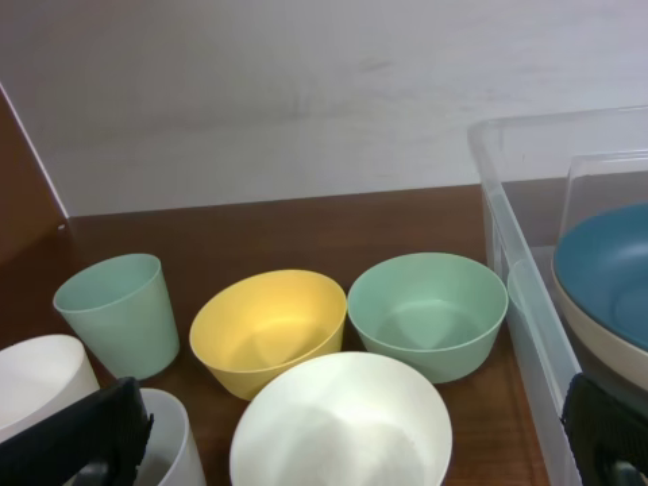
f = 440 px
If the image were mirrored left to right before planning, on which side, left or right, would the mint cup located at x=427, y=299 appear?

left

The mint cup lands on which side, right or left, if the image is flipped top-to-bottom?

right

